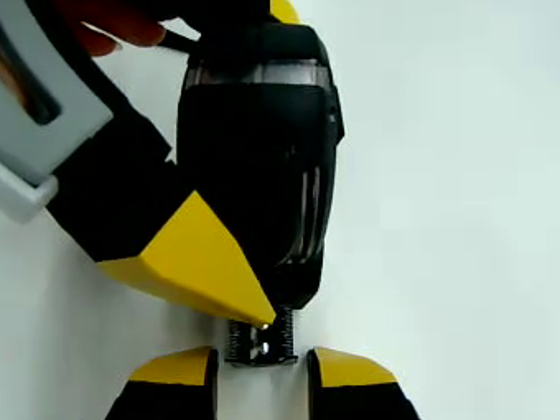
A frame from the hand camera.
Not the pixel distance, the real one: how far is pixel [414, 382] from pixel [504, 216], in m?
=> Somewhere around 0.103 meters.
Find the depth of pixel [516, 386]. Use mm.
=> About 122 millimeters.
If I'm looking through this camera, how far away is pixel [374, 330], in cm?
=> I'd estimate 13.7 centimeters.
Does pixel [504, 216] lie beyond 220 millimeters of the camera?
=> no
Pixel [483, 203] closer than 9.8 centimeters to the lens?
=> no
